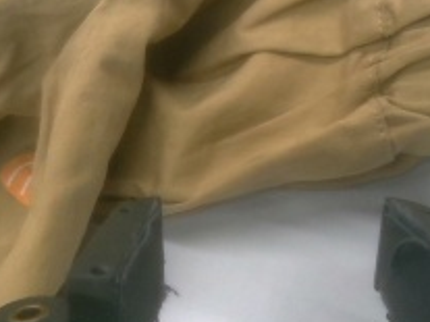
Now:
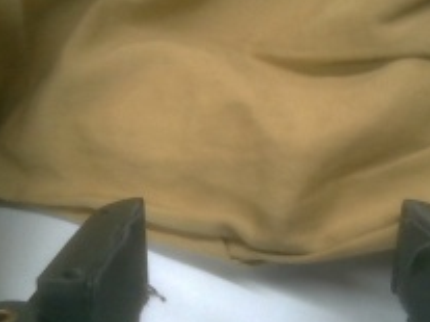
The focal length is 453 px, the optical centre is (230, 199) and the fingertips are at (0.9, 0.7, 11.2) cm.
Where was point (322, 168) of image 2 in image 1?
[197, 133]
